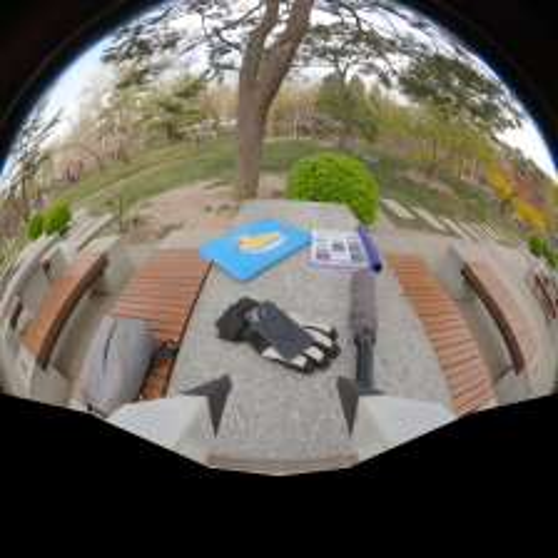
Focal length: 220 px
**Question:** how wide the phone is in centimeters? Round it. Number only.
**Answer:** 6

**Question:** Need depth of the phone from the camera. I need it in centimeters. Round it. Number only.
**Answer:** 43

